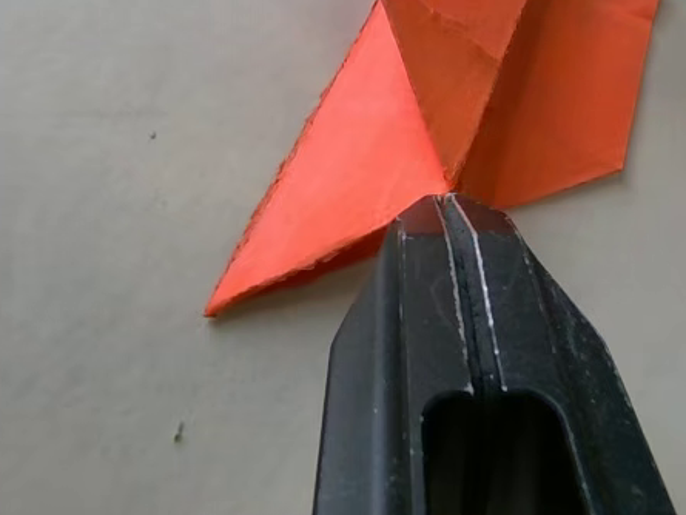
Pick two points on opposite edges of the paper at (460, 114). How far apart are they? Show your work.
Real span ≈ 6.2 cm
Opposite edges: (345, 60), (596, 178)
Apparent span = √((596 − 345)² + (178 − 60)²) = 277 px
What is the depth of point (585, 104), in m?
0.145
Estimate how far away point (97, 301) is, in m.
0.102
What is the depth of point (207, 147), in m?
0.121
